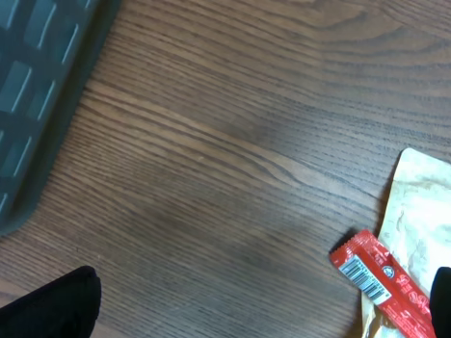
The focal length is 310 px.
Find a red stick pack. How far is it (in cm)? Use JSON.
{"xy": [385, 289], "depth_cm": 19.9}
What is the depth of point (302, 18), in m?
0.230
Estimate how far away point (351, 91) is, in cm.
22.6
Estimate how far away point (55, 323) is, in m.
0.073
